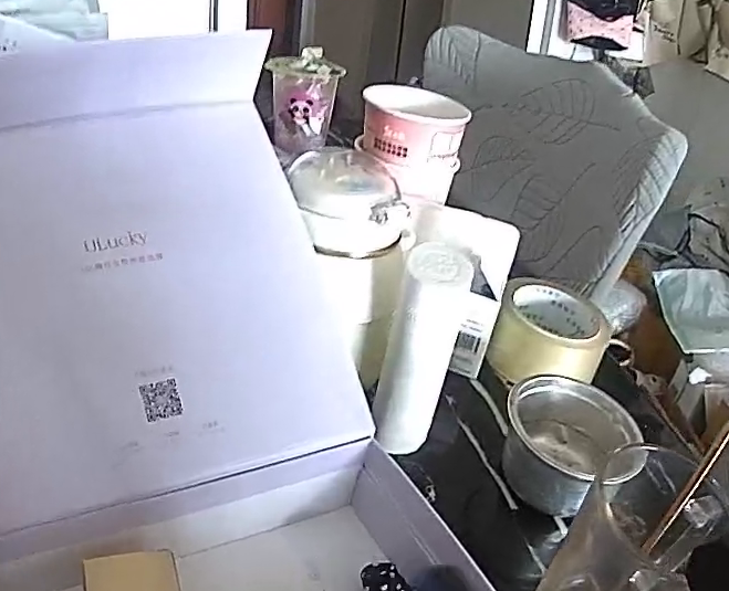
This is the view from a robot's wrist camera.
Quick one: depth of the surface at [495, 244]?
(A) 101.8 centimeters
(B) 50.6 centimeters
(B)
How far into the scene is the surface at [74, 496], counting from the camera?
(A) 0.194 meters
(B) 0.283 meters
(B)
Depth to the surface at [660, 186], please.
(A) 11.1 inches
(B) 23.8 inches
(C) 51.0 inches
(B)
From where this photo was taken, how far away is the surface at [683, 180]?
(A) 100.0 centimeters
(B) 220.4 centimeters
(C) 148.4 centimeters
(B)
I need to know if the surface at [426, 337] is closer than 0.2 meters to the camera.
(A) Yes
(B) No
(B)
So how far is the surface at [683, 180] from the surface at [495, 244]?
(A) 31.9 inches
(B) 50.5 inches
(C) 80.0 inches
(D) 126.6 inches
(C)
